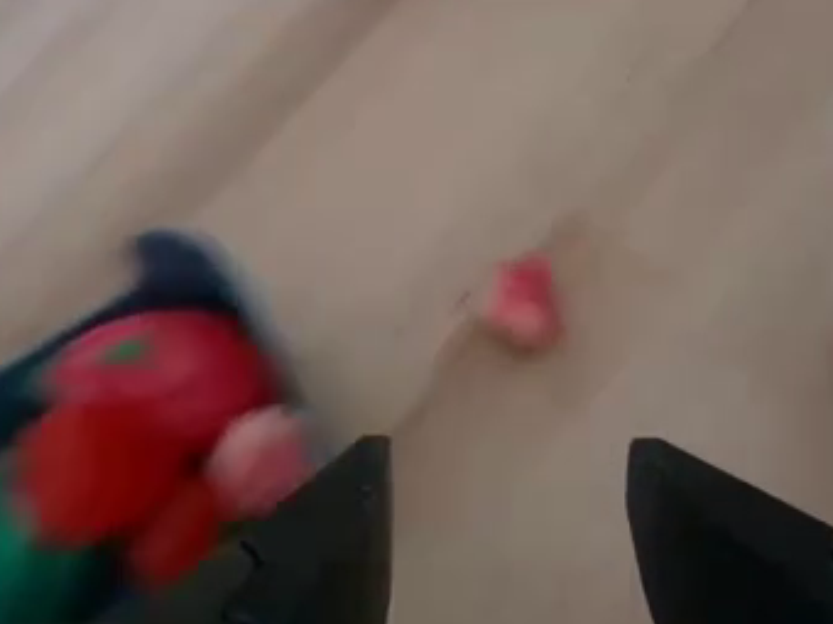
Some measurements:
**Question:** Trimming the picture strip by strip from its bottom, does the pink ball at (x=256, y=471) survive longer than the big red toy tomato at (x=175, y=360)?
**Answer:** no

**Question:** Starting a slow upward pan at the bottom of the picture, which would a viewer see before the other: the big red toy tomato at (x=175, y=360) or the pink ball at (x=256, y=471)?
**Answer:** the pink ball

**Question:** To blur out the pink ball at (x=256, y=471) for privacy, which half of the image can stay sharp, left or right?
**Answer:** right

